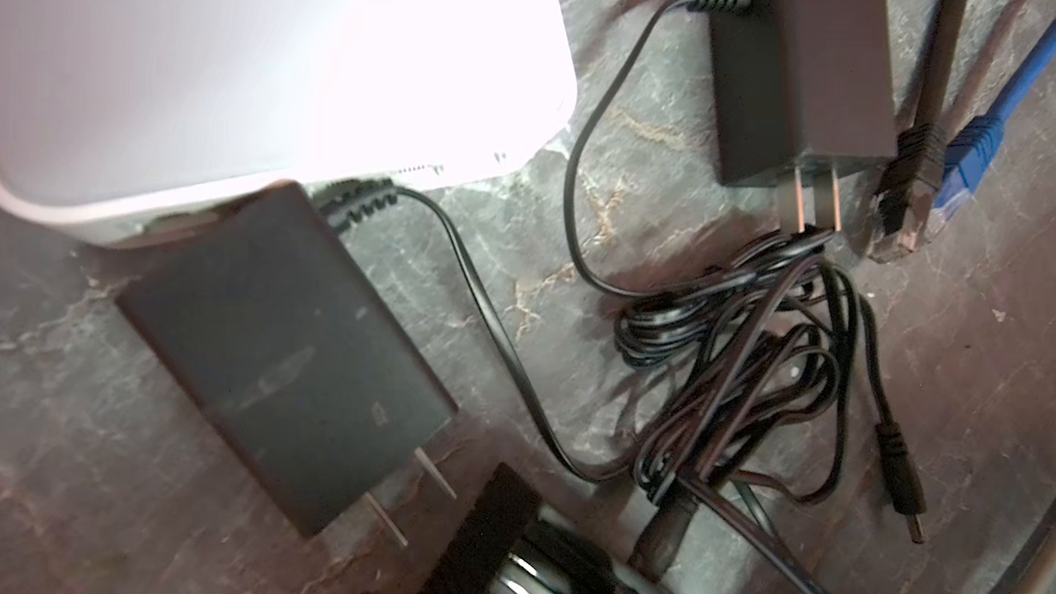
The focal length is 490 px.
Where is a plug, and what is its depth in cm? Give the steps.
Pixel: (899, 466)
Edge pixels: (882, 422), (922, 542)
Size in the image = √((922 − 882)² + (542 − 422)²) = 126 px
Actual size ≈ 4.3 cm
Depth = focal length × actual size / size in the image = 490 × 4.3 / 126 = 16.7 cm
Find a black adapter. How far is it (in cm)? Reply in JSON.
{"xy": [264, 318], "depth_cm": 8.2}
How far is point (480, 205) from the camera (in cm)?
11.9
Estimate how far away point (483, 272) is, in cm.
11.9
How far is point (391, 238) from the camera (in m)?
0.113
